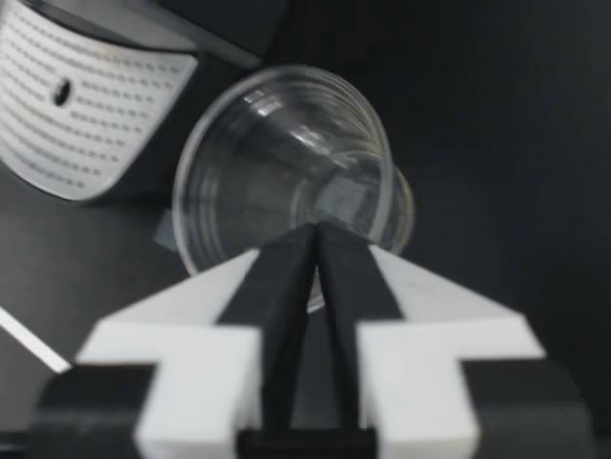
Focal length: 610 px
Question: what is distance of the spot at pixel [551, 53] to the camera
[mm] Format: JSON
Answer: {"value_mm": 240}

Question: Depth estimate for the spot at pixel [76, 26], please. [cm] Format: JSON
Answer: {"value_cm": 35.8}

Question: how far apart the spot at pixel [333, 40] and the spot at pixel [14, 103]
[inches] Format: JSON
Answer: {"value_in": 8.2}

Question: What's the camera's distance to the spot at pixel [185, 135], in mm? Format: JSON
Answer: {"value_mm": 329}

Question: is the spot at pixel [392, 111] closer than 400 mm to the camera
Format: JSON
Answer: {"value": true}

